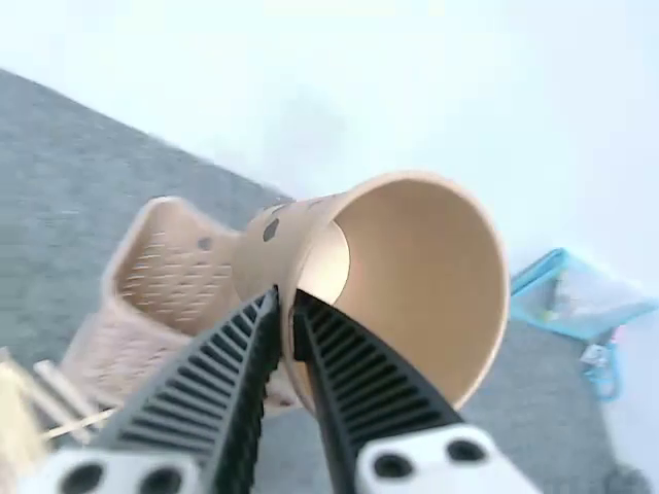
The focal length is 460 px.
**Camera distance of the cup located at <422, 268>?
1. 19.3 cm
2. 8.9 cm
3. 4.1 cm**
1.

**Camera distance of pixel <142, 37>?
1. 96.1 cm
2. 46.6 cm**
2.

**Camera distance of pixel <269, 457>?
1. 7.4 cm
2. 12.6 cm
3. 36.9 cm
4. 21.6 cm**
3.

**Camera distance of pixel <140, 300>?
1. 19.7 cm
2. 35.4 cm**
2.

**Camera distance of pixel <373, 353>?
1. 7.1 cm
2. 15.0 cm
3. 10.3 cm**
3.

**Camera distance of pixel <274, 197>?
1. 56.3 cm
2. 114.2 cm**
1.

